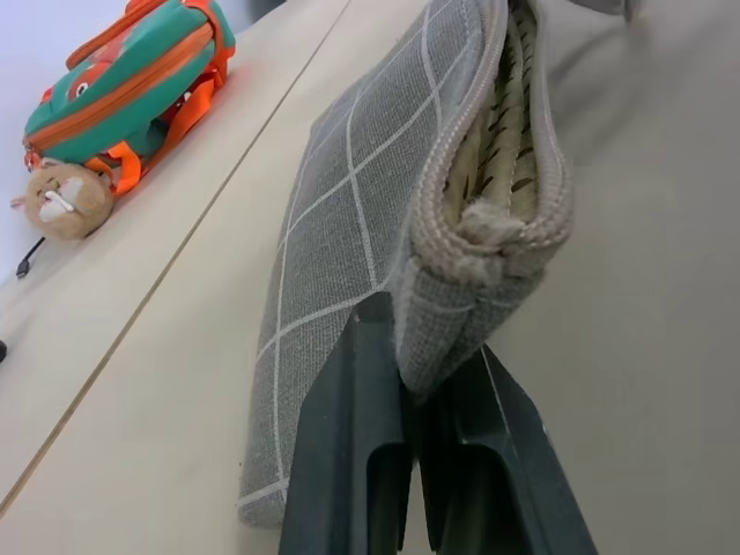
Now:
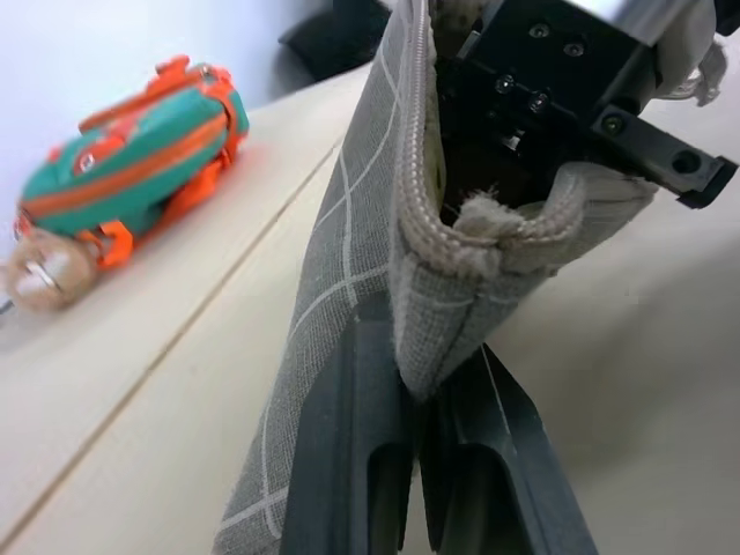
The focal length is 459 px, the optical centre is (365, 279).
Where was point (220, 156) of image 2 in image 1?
[211, 73]
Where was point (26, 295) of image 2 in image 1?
[48, 221]
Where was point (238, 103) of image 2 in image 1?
[220, 13]
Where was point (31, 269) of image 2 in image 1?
[49, 196]
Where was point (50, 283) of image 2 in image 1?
[69, 208]
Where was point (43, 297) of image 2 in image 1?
[65, 222]
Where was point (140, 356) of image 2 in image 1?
[165, 247]
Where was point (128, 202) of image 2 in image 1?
[129, 122]
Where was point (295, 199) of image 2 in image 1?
[291, 89]
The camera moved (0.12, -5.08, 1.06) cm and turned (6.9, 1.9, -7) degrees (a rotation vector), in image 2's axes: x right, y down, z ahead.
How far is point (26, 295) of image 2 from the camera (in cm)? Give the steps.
In image 1: (48, 221)
Lens distortion: small
Corrected for the turn = (48, 221) rotated by (-6.9, -1.9, 7) degrees = (36, 236)
Disparity in y = 236 − 295 = -59 px
Pixels from centre = 236 − 279 = -43 px
Depth = (focal length × move down − pixels from centre × move ahead) ÷ disparity = (459 × (-5.08) − (-43) × 1.06) ÷ (-59) = (-2331.72 − (-45.58)) ÷ (-59) = -2286.14 ÷ (-59) = 38.7 cm
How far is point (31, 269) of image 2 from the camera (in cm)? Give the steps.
In image 1: (49, 196)
Lens distortion: small
Corrected for the turn = (49, 196) rotated by (-6.9, -1.9, 7) degrees = (42, 212)
Disparity in y = 212 − 269 = -57 px
Pixels from centre = 212 − 279 = -67 px
Depth = (focal length × move down − pixels from centre × move ahead) ÷ disparity = (459 × (-5.08) − (-67) × 1.06) ÷ (-57) = (-2331.72 − (-71.02)) ÷ (-57) = -2260.7 ÷ (-57) = 39.7 cm
